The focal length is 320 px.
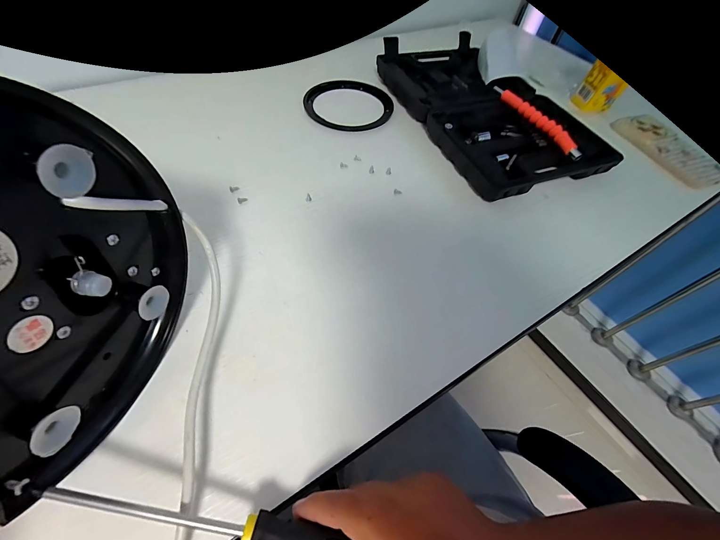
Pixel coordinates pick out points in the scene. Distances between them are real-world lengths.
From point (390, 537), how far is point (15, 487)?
0.200 m

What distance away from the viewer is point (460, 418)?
1.401 feet

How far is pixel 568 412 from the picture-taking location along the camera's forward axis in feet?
3.681

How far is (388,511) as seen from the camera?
0.170 m

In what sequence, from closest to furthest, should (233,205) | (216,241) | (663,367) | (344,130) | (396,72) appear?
(216,241)
(233,205)
(344,130)
(396,72)
(663,367)

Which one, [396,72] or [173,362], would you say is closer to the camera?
[173,362]

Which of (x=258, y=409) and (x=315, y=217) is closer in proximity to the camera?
(x=258, y=409)

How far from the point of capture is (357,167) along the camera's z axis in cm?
40.4

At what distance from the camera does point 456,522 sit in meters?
0.175

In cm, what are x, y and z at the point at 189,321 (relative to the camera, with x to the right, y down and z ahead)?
(-14.6, 4.4, 27.1)

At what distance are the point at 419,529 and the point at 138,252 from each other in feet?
0.876

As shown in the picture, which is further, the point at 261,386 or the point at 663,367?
the point at 663,367

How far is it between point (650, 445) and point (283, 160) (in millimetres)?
1335

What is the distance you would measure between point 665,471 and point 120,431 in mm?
1424

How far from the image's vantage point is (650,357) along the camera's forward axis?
0.966m

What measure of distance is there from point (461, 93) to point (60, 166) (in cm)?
52.4

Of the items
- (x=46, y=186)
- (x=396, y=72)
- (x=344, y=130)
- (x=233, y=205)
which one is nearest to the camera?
(x=46, y=186)

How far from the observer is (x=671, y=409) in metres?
0.930

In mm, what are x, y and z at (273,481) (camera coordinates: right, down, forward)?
(-58, 142, 213)

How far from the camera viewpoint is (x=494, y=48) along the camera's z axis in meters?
0.541

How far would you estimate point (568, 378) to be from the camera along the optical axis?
1099mm

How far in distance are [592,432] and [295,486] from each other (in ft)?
4.219

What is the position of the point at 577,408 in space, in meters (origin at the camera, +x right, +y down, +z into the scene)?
(0.749, 0.478, 1.093)
